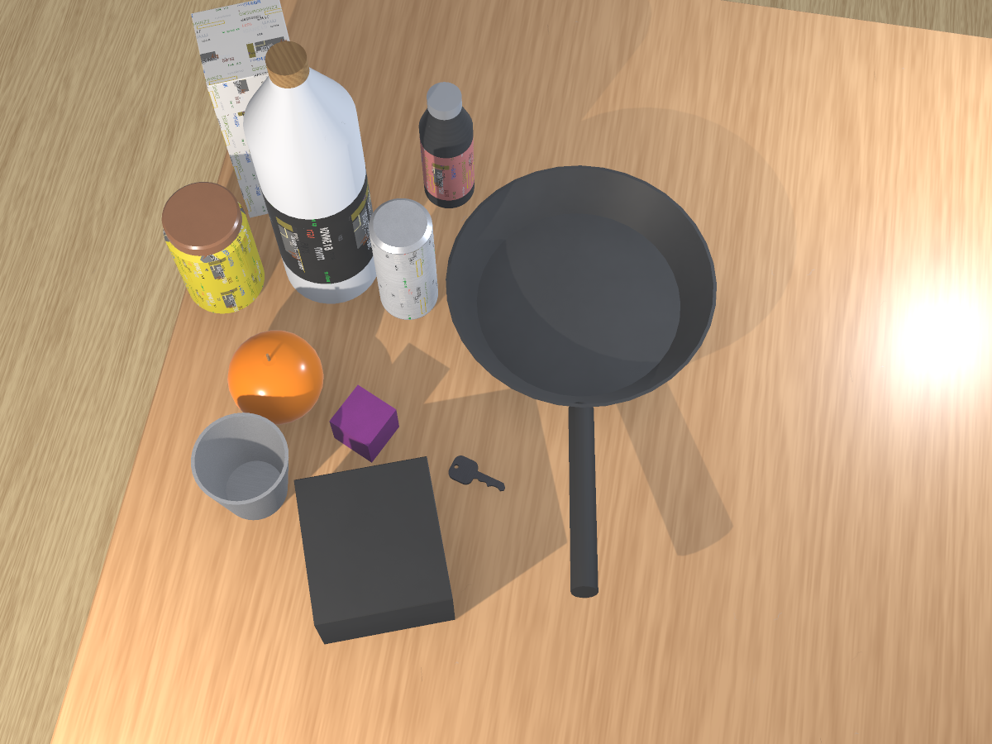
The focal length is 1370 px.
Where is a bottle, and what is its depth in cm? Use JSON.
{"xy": [312, 176], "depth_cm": 105.4}
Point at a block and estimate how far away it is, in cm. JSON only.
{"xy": [364, 423], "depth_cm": 116.5}
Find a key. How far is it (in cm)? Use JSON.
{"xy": [471, 473], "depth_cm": 118.7}
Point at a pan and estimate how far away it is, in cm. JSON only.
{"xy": [581, 306], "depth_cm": 125.0}
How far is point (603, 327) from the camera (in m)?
1.24
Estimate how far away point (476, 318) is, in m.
1.24
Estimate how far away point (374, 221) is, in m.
1.14
